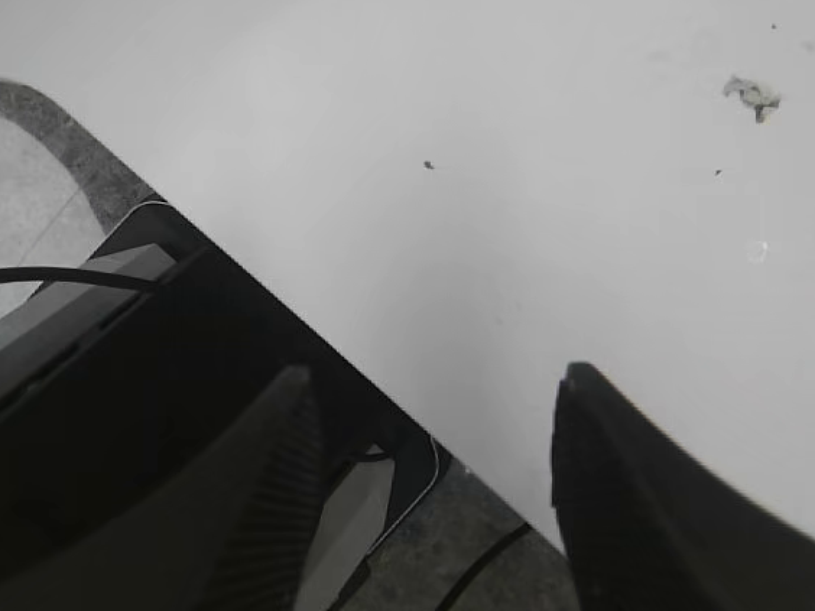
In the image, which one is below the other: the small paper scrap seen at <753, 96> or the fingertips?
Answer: In the image, the fingertips are below the small paper scrap seen at <753, 96>.
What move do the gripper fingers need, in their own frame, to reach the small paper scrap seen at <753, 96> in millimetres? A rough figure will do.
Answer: Travel 142 millimetres right, 2 millimetres up and 200 millimetres forward.
